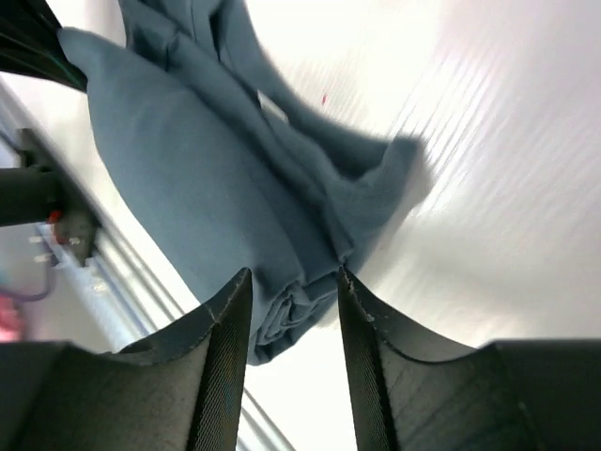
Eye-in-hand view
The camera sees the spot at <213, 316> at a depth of 10 centimetres.
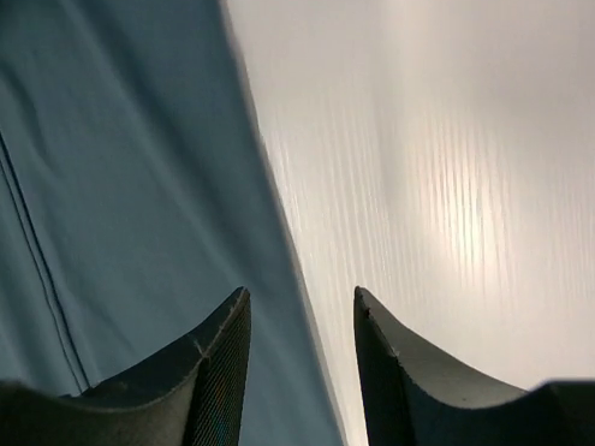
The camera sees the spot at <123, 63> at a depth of 25 centimetres.
